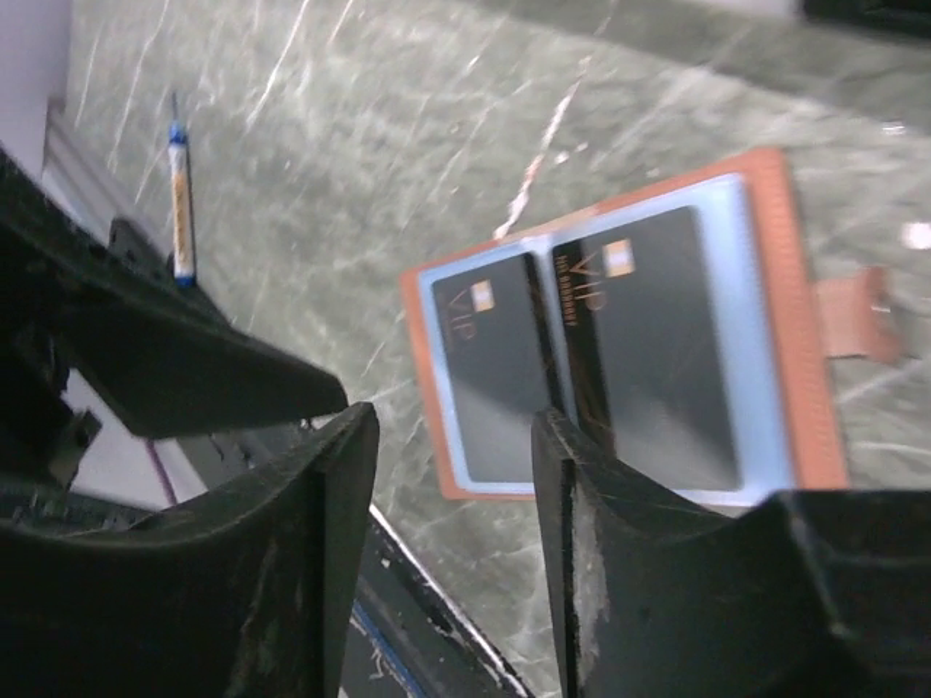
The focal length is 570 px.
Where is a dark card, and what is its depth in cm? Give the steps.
Pixel: (634, 297)
Edges: (571, 370), (717, 347)
Span in pixels = √((717 - 571)² + (370 - 347)²) = 148 px
True span ≈ 5.0 cm
Depth = focal length · true span / span in pixels = 570 · 5.0 / 148 = 19.3 cm
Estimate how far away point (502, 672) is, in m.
0.255
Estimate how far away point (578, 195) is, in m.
0.206
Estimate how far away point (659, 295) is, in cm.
18.6
